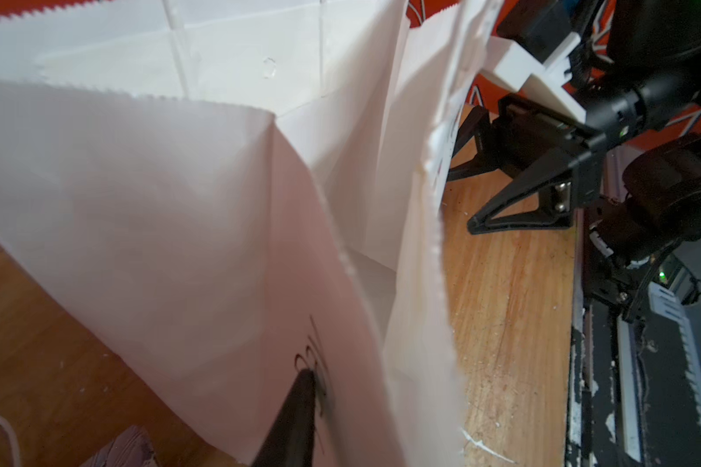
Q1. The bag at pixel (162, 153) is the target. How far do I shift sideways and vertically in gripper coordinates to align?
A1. left by 1.8 in, then up by 2.7 in

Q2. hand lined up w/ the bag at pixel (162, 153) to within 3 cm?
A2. no

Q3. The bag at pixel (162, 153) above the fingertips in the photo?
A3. yes

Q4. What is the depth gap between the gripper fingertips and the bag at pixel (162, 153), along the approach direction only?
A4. 0.4 in

